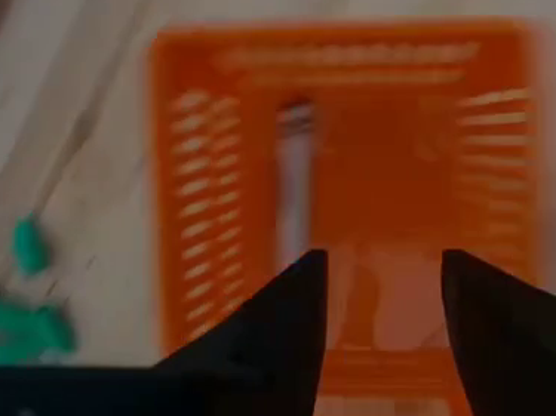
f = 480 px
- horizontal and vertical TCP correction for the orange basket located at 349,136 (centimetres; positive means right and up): [-1.1, 1.1]
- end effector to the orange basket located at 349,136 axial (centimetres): 8.8
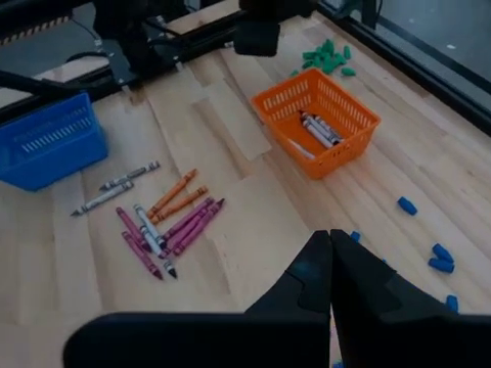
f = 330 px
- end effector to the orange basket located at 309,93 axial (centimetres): 43.3
